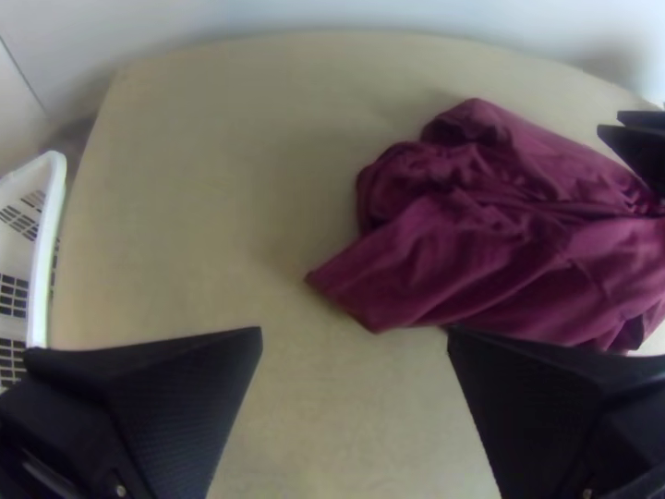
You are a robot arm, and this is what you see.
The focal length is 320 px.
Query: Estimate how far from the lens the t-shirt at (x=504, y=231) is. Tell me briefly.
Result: About 0.227 m.
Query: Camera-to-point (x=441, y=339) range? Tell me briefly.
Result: Maybe 0.232 m.
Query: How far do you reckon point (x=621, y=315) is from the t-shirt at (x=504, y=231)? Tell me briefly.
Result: Around 0.155 m, point to point.
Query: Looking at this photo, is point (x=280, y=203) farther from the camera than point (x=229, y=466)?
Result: yes
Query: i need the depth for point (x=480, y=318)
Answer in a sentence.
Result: It's roughly 0.223 m from the lens.
